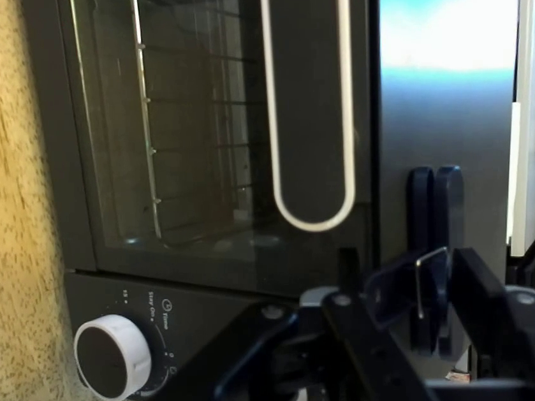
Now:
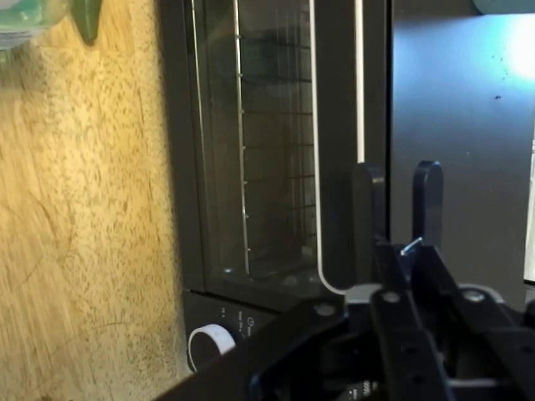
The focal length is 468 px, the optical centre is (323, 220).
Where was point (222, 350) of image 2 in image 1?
[126, 350]
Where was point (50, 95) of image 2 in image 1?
out of view
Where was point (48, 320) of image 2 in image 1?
out of view
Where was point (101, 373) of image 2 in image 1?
out of view
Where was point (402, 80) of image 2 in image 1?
out of view
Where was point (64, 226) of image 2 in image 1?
out of view
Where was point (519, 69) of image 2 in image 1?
out of view
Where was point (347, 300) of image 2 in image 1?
on the gripper
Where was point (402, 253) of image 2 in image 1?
on the gripper
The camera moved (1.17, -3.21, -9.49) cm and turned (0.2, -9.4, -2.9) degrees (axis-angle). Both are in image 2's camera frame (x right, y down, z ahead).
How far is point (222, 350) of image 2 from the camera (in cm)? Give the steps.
Match in image 1: (126, 350)
Lens distortion: small
Corrected for the turn = (126, 350) rotated by (-0.2, 9.4, 2.9) degrees = (205, 337)
Parallax in x = 205 - 222 = -17 px
Pixels from centre = 205 - 323 = -118 px
Depth = (focal length * move right - pixels from centre * move ahead) / parallax = (468 * 1.17 - (-118) * (-9.49)) / (-17) = (547.56 - 1119.82) / (-17) = -572.26 / (-17) = 33.7 cm
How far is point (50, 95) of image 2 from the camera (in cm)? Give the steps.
Match in image 1: out of view, so can't triangulate
Depth: about 31.2 cm
